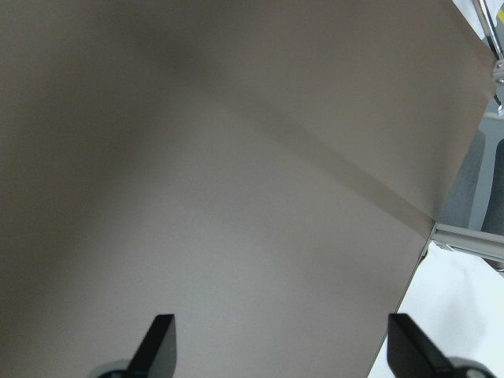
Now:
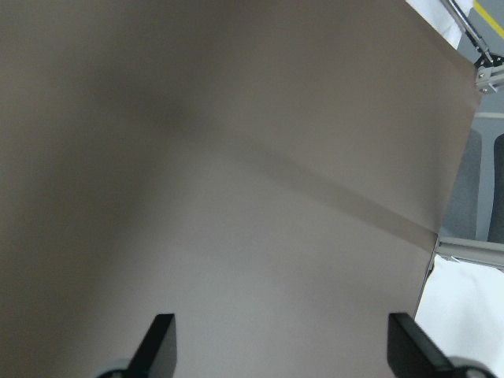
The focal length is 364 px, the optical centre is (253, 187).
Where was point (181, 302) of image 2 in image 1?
[172, 255]
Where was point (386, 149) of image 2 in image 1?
[395, 127]
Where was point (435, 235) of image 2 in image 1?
[433, 221]
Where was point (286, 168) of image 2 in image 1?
[292, 133]
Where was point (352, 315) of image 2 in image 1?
[341, 290]
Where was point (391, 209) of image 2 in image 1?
[393, 189]
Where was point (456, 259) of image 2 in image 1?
[450, 247]
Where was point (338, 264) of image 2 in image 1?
[333, 237]
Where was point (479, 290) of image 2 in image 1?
[468, 283]
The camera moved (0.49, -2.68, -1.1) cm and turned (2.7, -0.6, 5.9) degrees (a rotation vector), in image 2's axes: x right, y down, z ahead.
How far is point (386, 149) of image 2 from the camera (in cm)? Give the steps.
Same point in image 1: (395, 127)
Lens distortion: small
Without the rotation = (395, 127) rotated by (-2.7, 0.6, -5.9) degrees = (392, 130)
Parallax in y = 130 - 149 = -19 px
Pixels from centre = 130 - 187 = -57 px
Depth = (focal length * move down - pixels from centre * move ahead) / parallax = (364 * (-2.68) - (-57) * (-1.1)) / (-19) = (-975.52 - 62.7) / (-19) = -1038.22 / (-19) = 54.6 cm
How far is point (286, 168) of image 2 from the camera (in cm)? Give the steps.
Same point in image 1: (292, 133)
Lens distortion: small
Without the rotation = (292, 133) rotated by (-2.7, 0.6, -5.9) degrees = (291, 146)
Parallax in y = 146 - 168 = -22 px
Pixels from centre = 146 - 187 = -41 px
Depth = (focal length * move down - pixels from centre * move ahead) / parallax = (364 * (-2.68) - (-41) * (-1.1)) / (-22) = (-975.52 - 45.1) / (-22) = -1020.62 / (-22) = 46.4 cm
